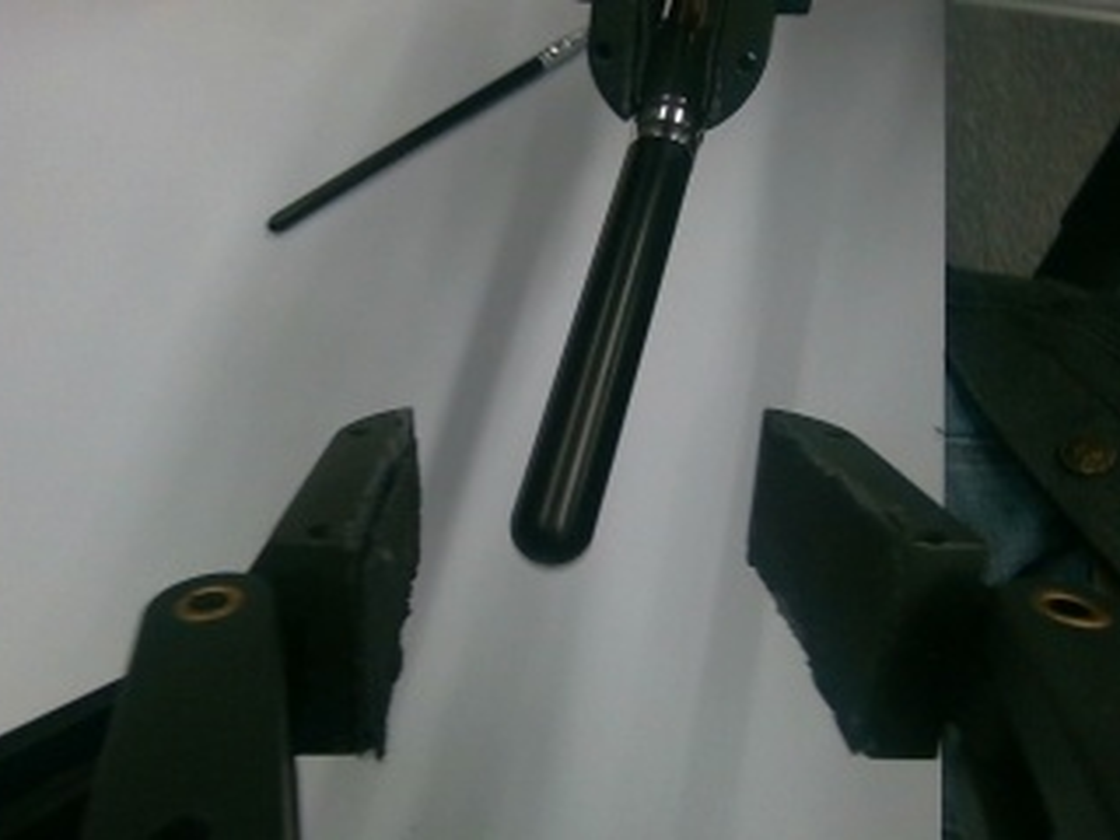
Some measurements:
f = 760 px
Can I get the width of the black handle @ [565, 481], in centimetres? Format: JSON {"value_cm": 1.1}
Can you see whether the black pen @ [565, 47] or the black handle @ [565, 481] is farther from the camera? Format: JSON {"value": "black pen"}
